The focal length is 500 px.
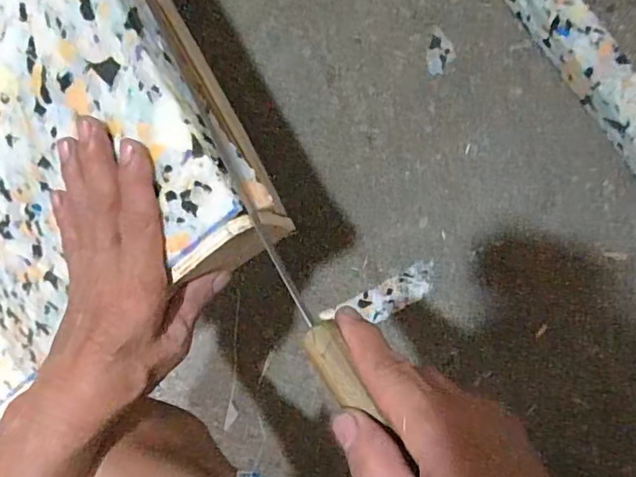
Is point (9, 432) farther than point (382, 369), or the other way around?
point (9, 432)

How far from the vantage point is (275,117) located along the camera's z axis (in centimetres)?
56.7

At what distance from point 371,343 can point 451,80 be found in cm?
39.2

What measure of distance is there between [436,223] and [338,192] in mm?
115

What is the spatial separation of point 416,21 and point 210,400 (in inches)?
19.43

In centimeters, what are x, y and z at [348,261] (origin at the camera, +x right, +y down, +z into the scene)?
(3.6, 2.7, 56.2)

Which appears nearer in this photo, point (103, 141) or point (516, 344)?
point (103, 141)

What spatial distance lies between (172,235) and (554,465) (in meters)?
0.473

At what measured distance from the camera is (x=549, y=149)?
51.6 cm

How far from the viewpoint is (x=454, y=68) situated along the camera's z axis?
20.84 inches

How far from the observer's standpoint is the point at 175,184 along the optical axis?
11.13 inches

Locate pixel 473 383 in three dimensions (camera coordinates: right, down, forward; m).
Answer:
(0.170, 0.158, 0.532)

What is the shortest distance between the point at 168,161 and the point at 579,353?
463 millimetres

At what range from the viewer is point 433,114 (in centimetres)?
53.6

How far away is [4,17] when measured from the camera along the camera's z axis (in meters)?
0.333

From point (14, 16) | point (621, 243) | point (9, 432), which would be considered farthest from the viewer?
point (621, 243)

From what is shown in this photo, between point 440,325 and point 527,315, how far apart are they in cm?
9.5

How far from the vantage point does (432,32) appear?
533 mm

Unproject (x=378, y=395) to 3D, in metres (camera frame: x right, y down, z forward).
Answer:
(0.026, 0.068, 0.213)

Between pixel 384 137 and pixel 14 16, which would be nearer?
pixel 14 16

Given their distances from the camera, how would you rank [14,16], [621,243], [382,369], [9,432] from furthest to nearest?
[621,243]
[14,16]
[9,432]
[382,369]

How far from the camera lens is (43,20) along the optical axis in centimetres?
31.0

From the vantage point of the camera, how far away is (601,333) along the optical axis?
0.509m
